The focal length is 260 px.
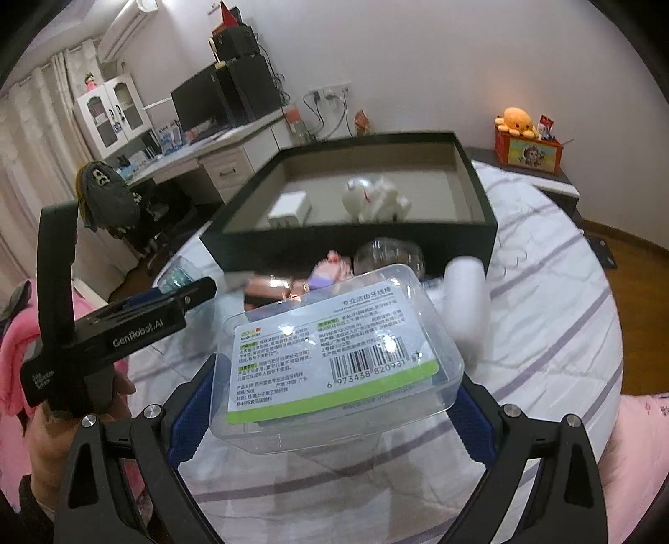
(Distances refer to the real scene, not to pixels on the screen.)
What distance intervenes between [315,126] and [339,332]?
1.547m

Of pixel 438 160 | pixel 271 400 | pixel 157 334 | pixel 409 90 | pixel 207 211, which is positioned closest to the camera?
pixel 271 400

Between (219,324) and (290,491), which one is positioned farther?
(219,324)

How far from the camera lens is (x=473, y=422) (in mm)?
69

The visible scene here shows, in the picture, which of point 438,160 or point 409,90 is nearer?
point 438,160

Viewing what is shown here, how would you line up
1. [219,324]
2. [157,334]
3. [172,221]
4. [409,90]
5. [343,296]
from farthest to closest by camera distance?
[172,221] > [409,90] > [219,324] > [157,334] > [343,296]

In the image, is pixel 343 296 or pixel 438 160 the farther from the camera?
pixel 438 160

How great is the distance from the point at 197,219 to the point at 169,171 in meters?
0.933

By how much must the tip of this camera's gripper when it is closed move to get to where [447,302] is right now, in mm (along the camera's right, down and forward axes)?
(67, -28, 9)

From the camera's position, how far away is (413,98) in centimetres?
99.8

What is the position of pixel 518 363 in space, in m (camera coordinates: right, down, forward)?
(0.128, 0.052, 0.135)

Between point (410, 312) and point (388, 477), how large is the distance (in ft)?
0.342

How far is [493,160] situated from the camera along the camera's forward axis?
927 millimetres

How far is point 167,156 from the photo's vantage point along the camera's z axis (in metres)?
1.526

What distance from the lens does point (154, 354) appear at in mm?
223

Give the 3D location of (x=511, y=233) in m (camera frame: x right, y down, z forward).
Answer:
(0.186, -0.055, 0.212)

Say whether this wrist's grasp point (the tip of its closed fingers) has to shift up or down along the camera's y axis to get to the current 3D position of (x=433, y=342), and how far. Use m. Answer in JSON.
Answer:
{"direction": "up", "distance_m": 0.018}

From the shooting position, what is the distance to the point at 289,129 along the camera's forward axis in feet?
4.081

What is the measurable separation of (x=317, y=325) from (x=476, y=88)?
141.0cm

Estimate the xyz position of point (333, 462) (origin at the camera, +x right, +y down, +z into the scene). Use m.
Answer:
(0.002, 0.106, 0.130)

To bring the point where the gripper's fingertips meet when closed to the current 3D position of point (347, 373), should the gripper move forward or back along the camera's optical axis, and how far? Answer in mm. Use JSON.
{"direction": "back", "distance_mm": 51}

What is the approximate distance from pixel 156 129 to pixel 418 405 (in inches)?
105.74

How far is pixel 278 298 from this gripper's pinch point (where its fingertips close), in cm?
7.0

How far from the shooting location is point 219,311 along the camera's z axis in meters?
0.240

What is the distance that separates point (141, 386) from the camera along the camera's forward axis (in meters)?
0.200

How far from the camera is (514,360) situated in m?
0.138

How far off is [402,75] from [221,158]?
3.246 ft
